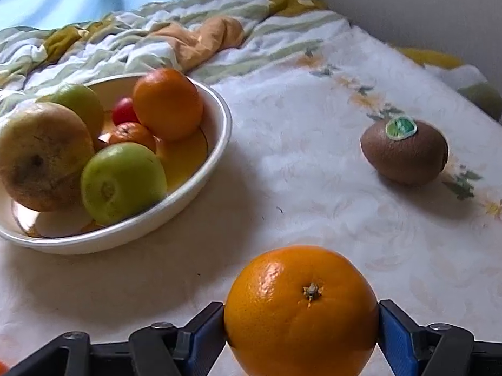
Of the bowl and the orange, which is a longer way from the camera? The bowl.
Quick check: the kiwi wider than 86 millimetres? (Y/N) N.
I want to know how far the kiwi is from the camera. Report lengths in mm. 249 millimetres.
